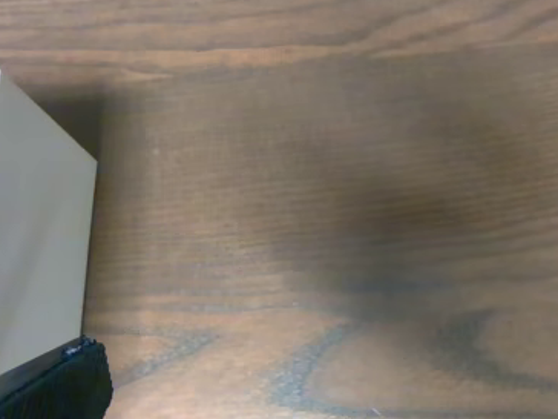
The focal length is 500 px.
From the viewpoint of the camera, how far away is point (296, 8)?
1.194 feet

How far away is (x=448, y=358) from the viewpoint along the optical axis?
0.267m

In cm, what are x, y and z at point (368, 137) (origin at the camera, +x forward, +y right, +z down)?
(32.1, 5.9, -4.7)

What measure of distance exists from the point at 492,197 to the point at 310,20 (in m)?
0.181

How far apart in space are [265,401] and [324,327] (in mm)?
50

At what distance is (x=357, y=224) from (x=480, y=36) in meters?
0.167

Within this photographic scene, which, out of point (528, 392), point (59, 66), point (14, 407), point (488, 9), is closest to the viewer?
point (14, 407)

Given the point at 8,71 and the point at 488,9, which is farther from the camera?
the point at 8,71

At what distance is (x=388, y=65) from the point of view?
1.107 feet

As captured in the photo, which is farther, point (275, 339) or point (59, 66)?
point (59, 66)

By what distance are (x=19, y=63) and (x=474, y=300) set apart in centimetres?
35.0

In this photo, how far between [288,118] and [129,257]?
0.435 feet

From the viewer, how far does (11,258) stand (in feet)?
0.792

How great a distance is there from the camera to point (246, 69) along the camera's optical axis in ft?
1.150

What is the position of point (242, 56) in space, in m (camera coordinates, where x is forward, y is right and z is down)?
(0.355, -0.024, -0.108)

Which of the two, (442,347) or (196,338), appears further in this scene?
(196,338)

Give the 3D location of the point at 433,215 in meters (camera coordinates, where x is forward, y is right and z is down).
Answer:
(0.296, 0.095, 0.004)

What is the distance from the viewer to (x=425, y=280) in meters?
0.284

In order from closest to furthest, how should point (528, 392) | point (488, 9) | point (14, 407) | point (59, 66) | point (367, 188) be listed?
point (14, 407), point (528, 392), point (367, 188), point (488, 9), point (59, 66)

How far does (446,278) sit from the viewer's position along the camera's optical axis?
0.926 ft

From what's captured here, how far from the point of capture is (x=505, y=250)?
28.3 centimetres

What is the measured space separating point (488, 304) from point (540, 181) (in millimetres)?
87

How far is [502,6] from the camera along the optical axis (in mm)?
343
